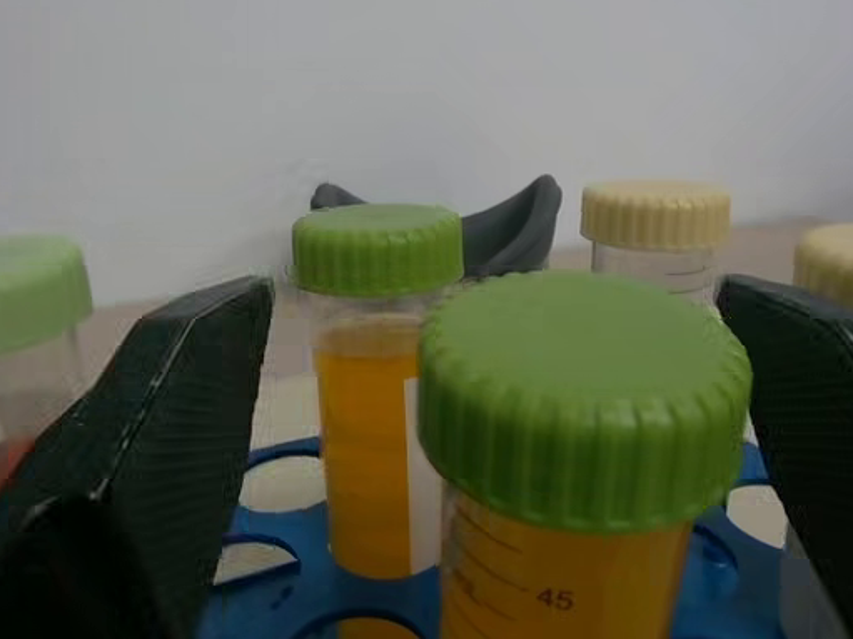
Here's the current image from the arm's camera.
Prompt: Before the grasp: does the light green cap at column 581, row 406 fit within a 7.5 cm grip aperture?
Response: Yes.

